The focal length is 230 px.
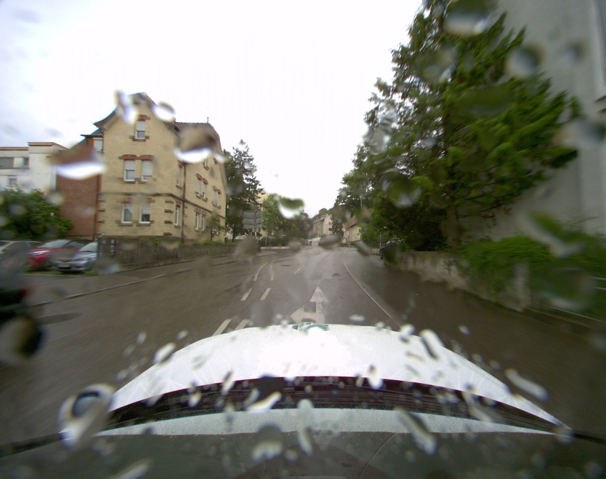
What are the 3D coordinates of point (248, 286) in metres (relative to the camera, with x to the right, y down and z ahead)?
(-2.00, 1.62, 7.70)

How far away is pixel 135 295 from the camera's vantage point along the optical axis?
6746 mm

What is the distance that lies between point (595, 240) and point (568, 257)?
1.04m

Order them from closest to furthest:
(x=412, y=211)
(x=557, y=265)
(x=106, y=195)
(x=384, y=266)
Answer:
(x=557, y=265), (x=412, y=211), (x=384, y=266), (x=106, y=195)

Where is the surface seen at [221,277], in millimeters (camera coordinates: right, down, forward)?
(-3669, 1657, 9700)

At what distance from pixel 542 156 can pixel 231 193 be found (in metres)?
31.3

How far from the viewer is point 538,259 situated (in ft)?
14.0

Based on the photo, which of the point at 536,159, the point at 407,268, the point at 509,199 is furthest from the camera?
the point at 407,268

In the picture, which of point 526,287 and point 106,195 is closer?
point 526,287

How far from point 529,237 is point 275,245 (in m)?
41.6

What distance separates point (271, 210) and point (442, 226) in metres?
41.1

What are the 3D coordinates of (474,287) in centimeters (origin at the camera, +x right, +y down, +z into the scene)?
(416, 122, 565)

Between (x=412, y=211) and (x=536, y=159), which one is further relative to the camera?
(x=412, y=211)

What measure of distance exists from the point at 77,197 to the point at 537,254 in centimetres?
2403

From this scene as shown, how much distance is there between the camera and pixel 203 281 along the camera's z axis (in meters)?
8.87

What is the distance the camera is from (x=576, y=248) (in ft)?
14.2

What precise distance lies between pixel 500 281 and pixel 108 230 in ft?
69.9

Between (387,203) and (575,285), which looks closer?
(575,285)

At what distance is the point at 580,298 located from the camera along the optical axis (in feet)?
13.9

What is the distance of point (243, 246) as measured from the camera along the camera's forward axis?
2459cm

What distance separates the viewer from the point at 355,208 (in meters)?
35.8

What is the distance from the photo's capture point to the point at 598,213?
14.8 ft

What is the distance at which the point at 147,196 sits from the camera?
16.2 m
